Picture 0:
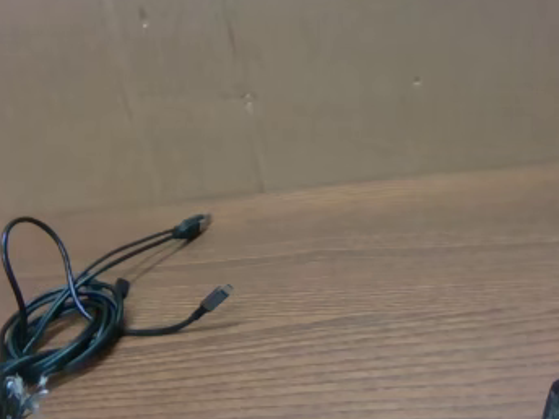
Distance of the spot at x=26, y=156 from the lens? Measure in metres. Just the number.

0.700

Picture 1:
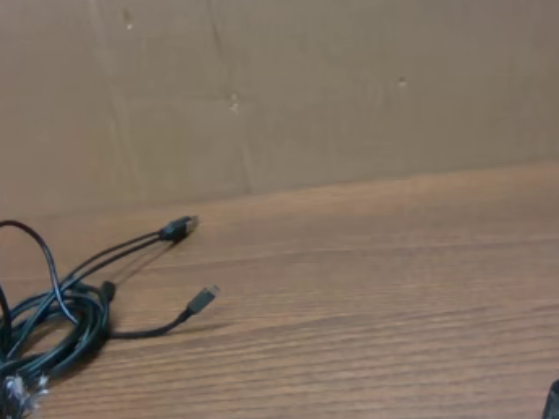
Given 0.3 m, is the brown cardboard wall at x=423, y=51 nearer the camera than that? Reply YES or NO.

NO

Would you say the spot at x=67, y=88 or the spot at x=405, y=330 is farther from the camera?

spot at x=67, y=88

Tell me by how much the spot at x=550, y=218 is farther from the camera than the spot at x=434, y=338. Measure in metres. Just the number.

0.109

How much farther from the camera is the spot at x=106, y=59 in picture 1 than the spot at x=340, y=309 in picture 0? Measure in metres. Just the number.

0.202

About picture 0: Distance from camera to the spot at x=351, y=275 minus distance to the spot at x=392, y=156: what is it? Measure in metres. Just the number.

-0.157

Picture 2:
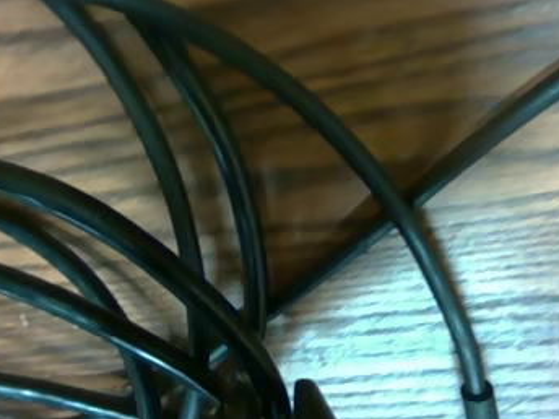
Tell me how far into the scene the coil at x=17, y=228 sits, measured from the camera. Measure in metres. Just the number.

0.107

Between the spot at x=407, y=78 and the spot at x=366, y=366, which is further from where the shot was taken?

spot at x=366, y=366

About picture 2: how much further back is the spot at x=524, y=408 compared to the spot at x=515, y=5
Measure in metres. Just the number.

0.031

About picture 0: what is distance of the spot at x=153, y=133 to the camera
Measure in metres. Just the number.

0.654

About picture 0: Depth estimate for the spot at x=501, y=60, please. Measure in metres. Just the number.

0.547

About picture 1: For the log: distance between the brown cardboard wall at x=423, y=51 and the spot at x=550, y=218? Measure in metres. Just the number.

0.218

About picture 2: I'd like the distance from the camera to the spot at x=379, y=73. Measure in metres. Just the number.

0.089

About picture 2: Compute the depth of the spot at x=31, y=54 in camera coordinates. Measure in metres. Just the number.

0.097

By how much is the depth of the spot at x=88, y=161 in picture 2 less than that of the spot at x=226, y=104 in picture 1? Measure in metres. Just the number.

0.515

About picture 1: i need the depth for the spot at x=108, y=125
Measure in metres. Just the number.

0.653

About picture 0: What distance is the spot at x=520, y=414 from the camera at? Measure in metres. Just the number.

0.295

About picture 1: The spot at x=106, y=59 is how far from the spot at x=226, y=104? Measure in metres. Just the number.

0.150

